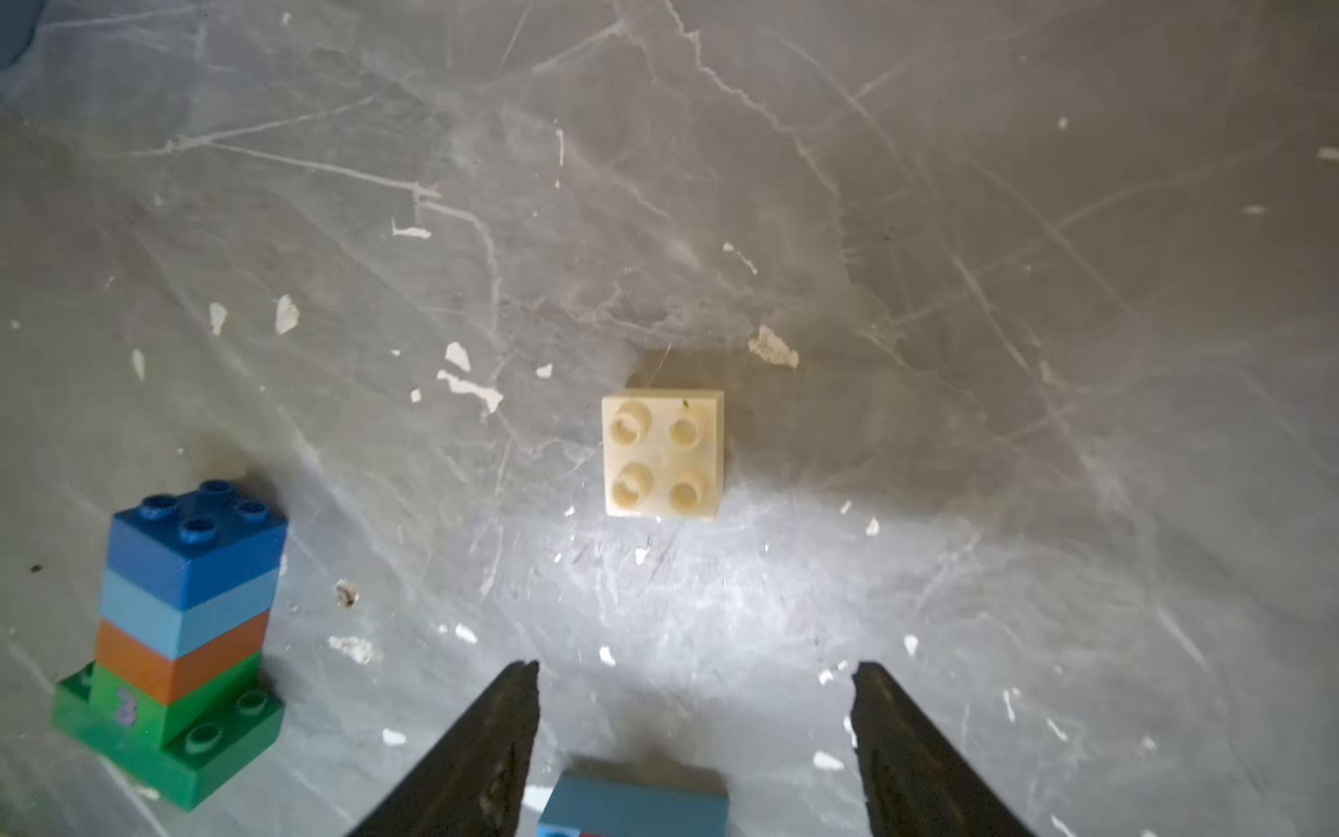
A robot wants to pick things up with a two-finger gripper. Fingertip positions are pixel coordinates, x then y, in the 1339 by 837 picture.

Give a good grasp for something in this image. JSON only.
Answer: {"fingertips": [[583, 439], [759, 452]]}

